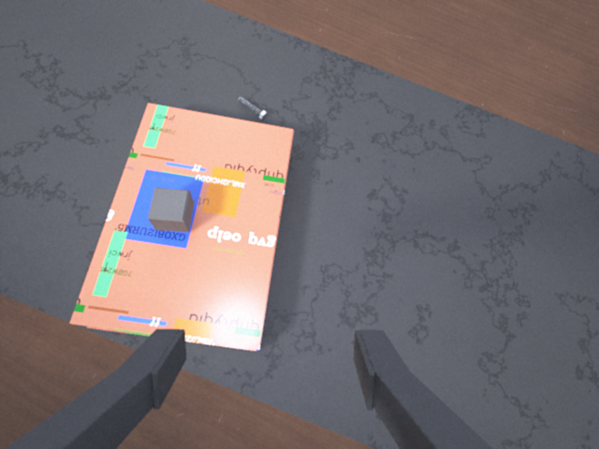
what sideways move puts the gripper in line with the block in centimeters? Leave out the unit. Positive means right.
-7.5
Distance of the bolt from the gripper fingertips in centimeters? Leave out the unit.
25.5
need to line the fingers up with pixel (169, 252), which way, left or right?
left
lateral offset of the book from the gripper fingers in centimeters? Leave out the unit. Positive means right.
-4.7
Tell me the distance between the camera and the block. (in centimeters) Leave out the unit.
24.6
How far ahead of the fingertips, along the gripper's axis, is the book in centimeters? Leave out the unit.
12.7
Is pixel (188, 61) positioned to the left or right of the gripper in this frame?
left
